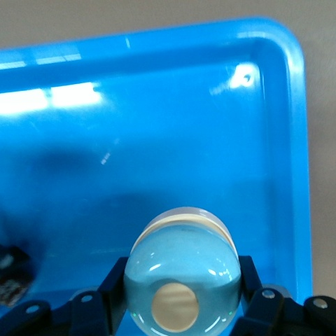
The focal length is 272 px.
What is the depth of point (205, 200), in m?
0.24
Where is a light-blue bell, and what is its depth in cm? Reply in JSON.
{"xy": [183, 269], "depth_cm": 11.6}
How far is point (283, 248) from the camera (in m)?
0.24
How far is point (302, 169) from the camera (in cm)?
20.9
